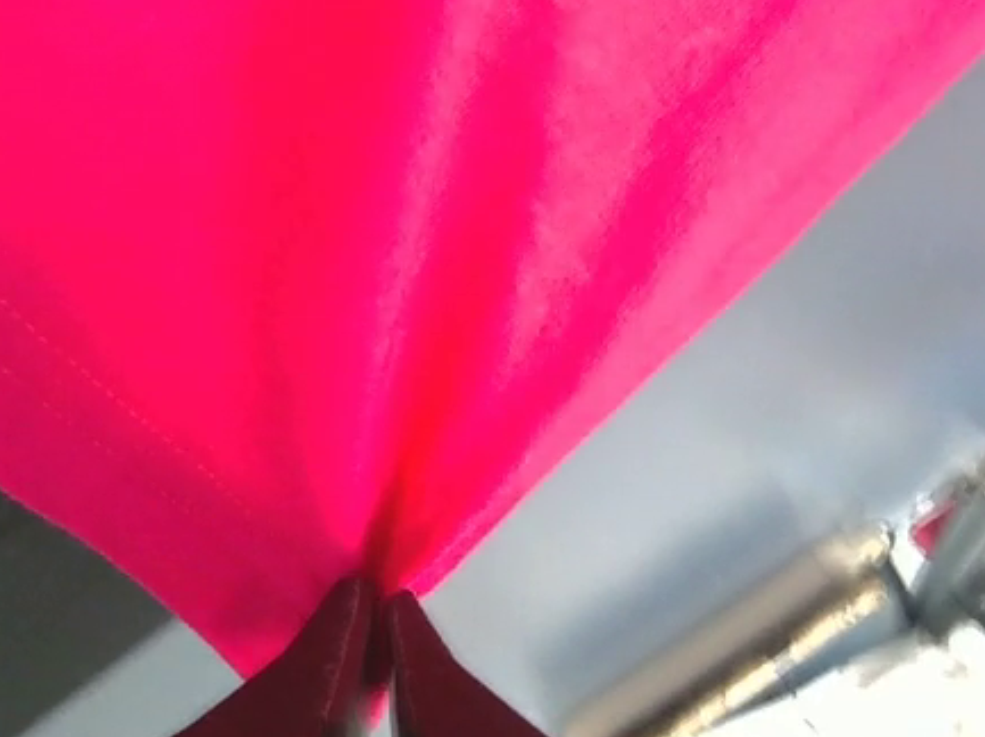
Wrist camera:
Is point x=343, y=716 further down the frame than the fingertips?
Yes.
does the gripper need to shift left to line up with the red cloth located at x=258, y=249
yes
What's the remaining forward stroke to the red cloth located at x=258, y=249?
Counting only the direction the gripper points, the red cloth located at x=258, y=249 is ahead of the jaw tips by 26 mm.
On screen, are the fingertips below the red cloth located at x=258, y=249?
Yes.
